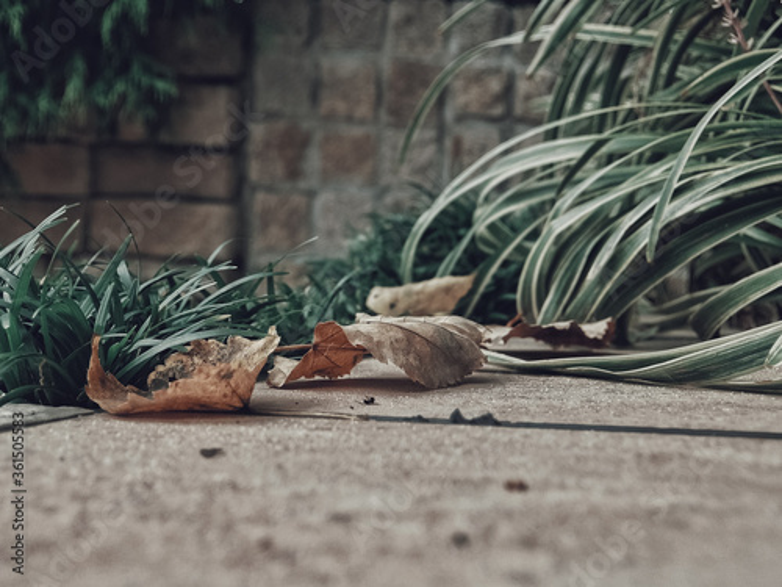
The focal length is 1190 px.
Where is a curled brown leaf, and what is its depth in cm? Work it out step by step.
Pixel: (186, 378)
Endpoints: (89, 396), (265, 363)
Apparent span = √((265 − 89)² + (396 − 363)²) = 179 px
Physical span ≈ 7.0 cm
Distance = focal length × physical span / apparent span = 1190 × 7.0 / 179 = 46.5 cm
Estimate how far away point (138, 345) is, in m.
0.494
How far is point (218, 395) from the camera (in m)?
0.465
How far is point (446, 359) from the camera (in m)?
0.534
